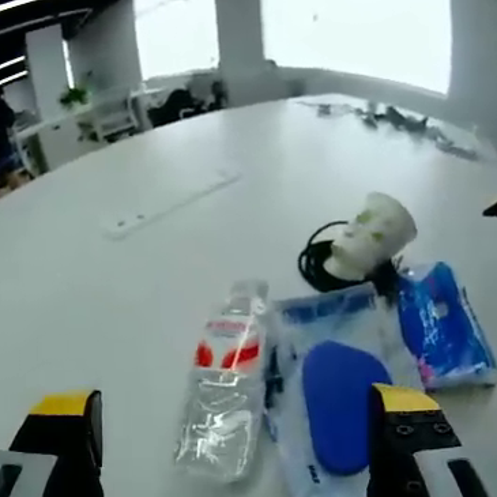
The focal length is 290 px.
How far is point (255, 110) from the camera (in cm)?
106.2
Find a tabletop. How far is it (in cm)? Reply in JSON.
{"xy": [75, 275], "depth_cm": 35.3}
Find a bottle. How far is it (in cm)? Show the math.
Position in the image: (225, 377)
Opposite edges: (190, 371), (264, 386)
Size in pixels = sqrt((264 - 190)**2 + (386 - 371)**2) = 76 px
True size ~ 4.9 cm
Distance = focal length * true size / size in pixels = 290 * 4.9 / 76 = 18.7 cm
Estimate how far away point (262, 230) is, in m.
0.388
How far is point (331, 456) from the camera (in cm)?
16.0
